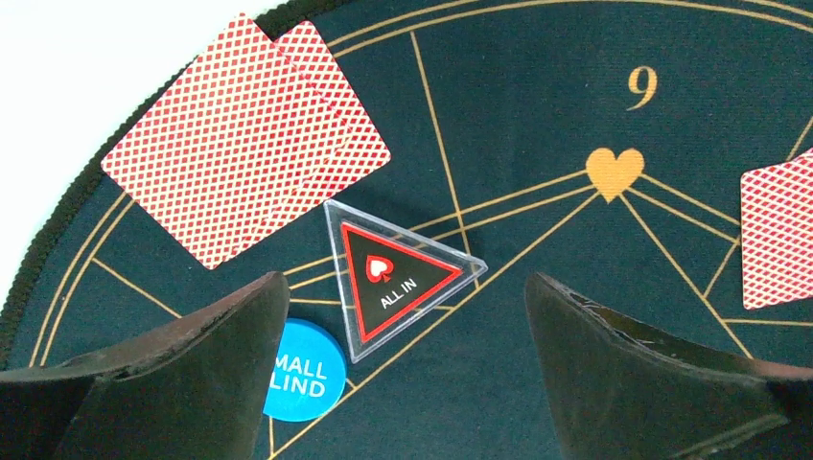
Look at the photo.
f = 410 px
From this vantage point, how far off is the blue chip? 18.9 centimeters
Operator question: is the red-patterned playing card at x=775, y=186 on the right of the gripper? Yes
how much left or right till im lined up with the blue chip 4.5 centimeters left
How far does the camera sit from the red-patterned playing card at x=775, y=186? 16.7 centimeters
